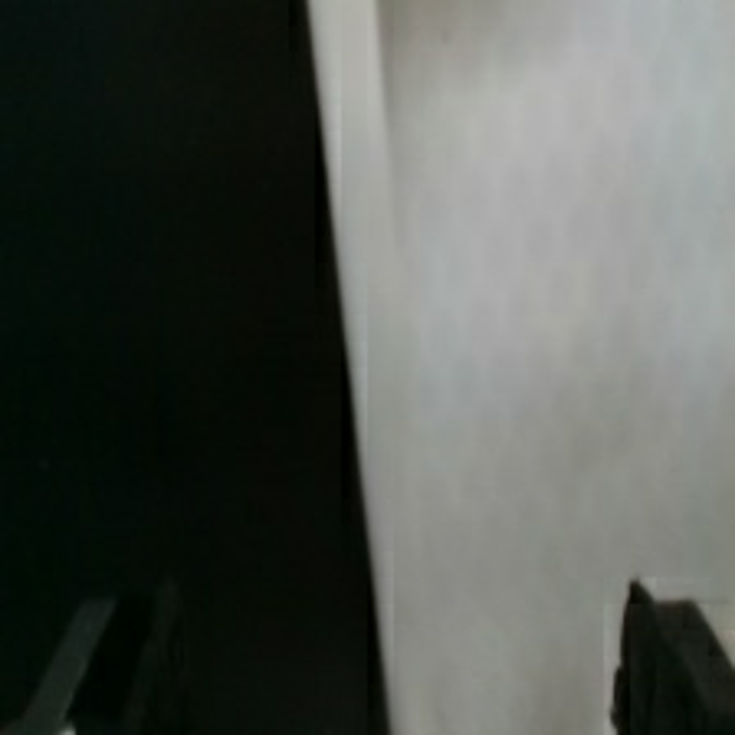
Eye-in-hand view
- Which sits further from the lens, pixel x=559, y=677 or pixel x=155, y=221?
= pixel x=559, y=677
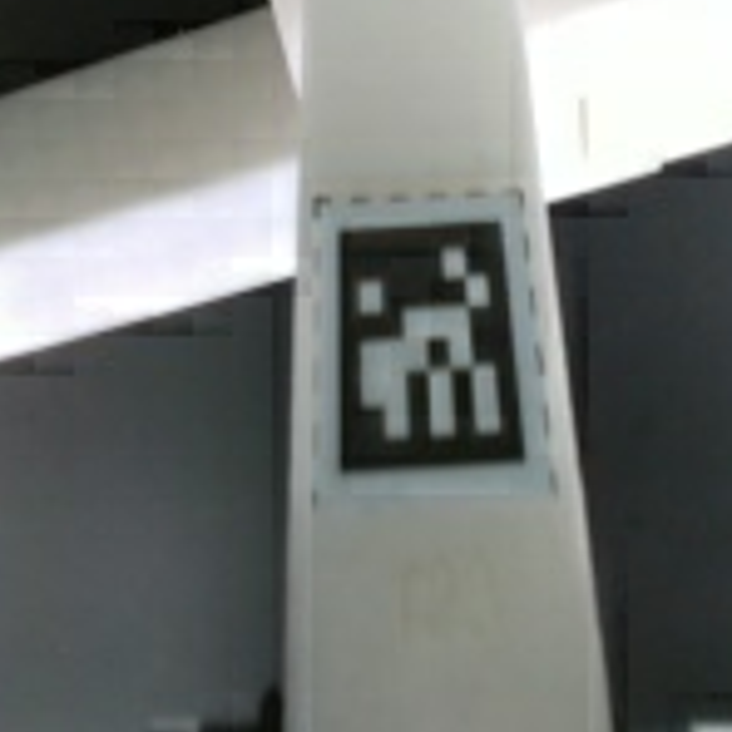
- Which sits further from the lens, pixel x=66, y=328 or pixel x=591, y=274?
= pixel x=591, y=274
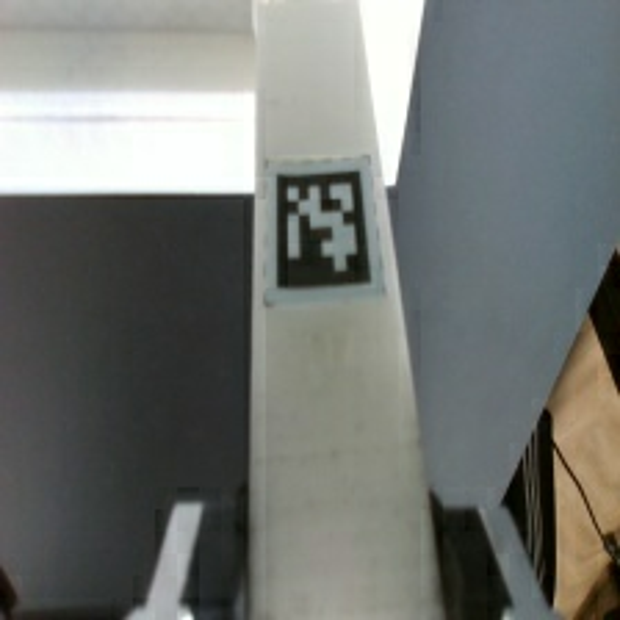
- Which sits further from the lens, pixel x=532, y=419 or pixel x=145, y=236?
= pixel x=532, y=419
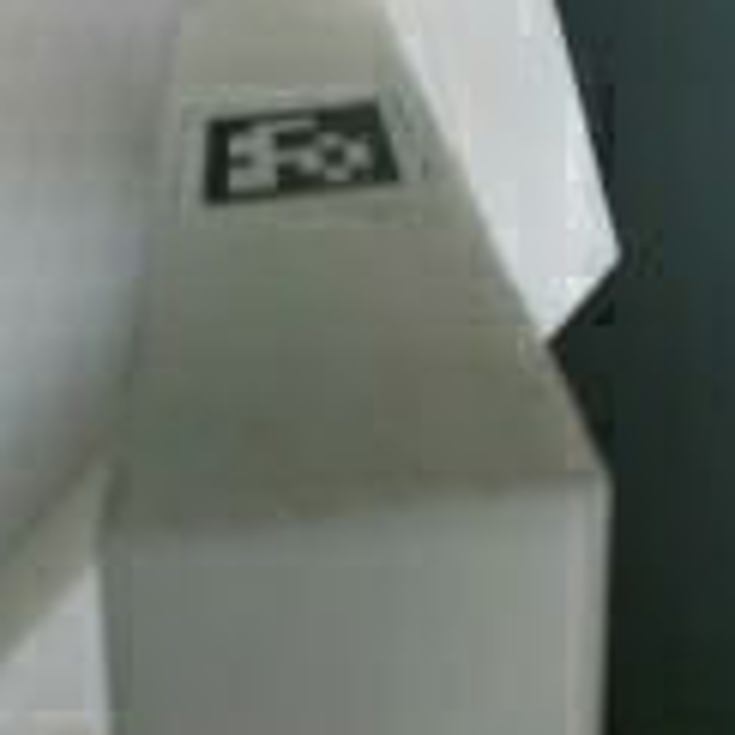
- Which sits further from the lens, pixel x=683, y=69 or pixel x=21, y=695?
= pixel x=683, y=69
